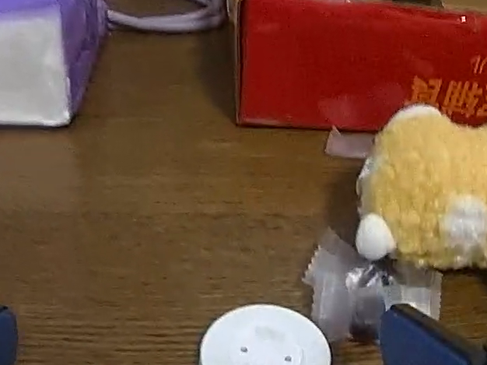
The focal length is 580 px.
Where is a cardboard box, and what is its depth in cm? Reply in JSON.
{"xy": [293, 78], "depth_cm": 27.7}
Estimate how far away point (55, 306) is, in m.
0.199
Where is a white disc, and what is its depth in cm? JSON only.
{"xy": [264, 363], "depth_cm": 16.9}
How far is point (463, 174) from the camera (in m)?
0.187
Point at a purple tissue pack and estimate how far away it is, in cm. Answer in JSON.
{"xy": [4, 50], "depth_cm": 26.8}
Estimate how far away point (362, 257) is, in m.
0.201
